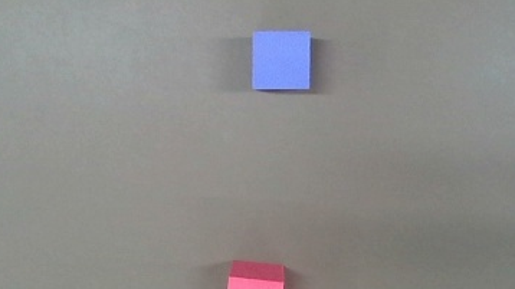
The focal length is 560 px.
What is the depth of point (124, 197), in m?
0.663
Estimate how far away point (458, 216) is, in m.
0.655
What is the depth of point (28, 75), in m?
0.653
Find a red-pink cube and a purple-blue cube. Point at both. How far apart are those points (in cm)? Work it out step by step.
Red-pink cube: pixel (253, 283), depth ~ 61.0 cm
Purple-blue cube: pixel (279, 51), depth ~ 58.5 cm
Offset across the image ~ 25.2 cm
Depth offset = 61.0 - 58.5 = 2.5 cm
Total distance = sqrt(offset across the image**2 + depth offset**2) = sqrt(25.2**2 + 2.5**2) = 25.3 cm
